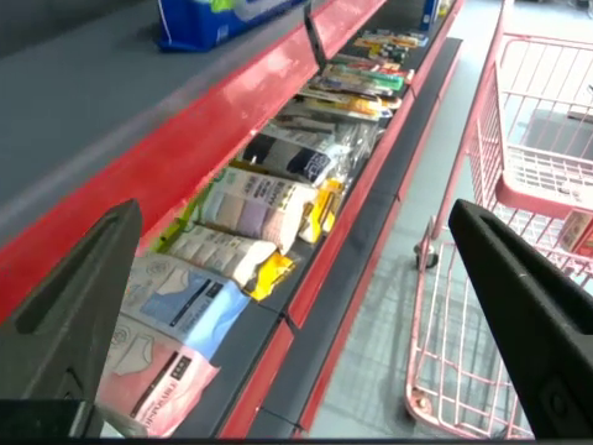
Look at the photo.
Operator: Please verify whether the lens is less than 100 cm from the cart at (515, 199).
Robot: yes
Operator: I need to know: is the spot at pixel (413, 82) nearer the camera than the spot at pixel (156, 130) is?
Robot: no
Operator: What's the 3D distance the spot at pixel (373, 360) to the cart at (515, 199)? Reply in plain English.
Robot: Measured point to point, the spot at pixel (373, 360) and the cart at (515, 199) are 74.0 cm apart.
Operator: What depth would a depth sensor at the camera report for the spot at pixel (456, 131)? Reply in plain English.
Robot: The spot at pixel (456, 131) lies at roughly 201.4 cm from the camera.
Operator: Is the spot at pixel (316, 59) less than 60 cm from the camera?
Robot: yes
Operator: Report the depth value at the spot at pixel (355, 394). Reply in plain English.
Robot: Looking through the camera, the spot at pixel (355, 394) is about 106.4 cm away.
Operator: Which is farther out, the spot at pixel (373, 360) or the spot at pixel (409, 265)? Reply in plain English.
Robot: Comparing the spot at pixel (409, 265) and the spot at pixel (373, 360), the more distant object is the spot at pixel (409, 265).
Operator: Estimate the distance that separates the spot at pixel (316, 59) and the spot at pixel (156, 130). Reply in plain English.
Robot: Going straight from the spot at pixel (316, 59) to the spot at pixel (156, 130) covers 19.8 cm.
